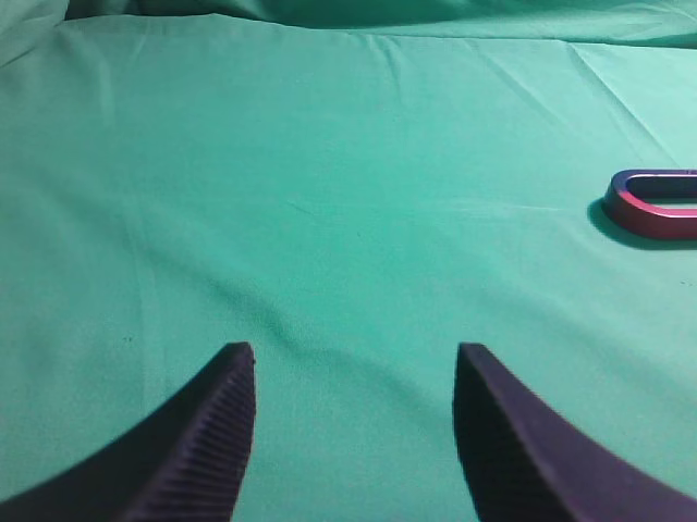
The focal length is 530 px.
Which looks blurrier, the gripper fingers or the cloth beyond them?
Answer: The gripper fingers.
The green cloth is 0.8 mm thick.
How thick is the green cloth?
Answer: 0.8 mm
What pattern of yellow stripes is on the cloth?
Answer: None; the cloth is plain green.
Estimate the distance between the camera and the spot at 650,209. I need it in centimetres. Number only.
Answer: 32.1
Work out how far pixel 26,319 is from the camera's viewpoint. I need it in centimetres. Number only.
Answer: 25.3
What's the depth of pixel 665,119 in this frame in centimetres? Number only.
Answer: 45.2
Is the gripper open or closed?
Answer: The gripper is open, with a wide gap between its fingers.
